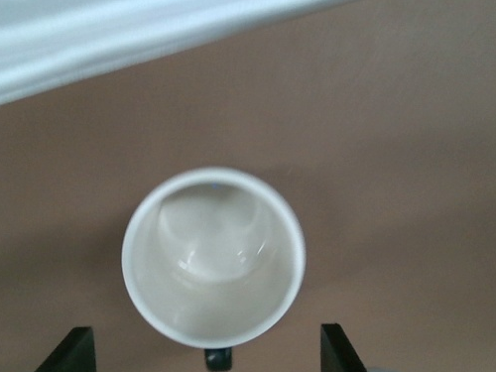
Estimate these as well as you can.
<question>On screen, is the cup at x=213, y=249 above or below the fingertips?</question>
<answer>above</answer>
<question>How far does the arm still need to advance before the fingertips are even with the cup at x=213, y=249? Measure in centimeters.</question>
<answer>11.1</answer>
